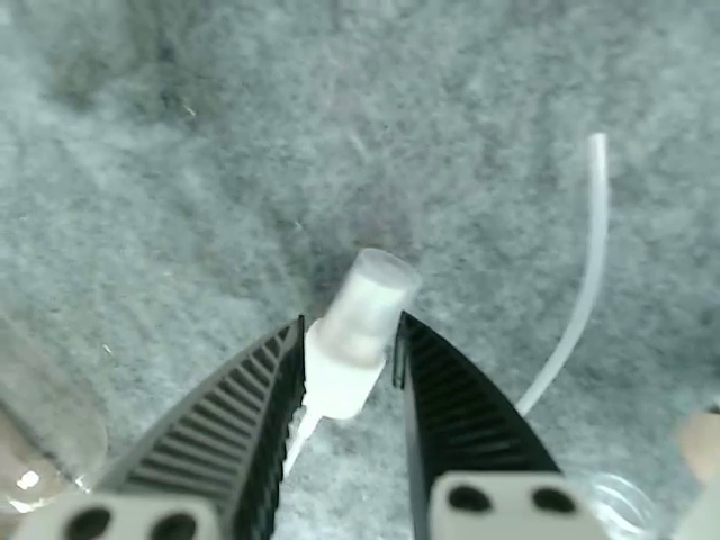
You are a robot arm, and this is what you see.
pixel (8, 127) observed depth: 14.9 centimeters
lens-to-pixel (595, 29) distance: 11.0 centimeters
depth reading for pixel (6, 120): 14.9 centimeters
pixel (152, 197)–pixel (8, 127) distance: 4.8 centimeters
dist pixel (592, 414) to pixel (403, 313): 6.2 centimeters
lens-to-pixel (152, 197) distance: 14.7 centimeters
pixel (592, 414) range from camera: 14.1 centimeters
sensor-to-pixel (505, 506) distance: 7.2 centimeters
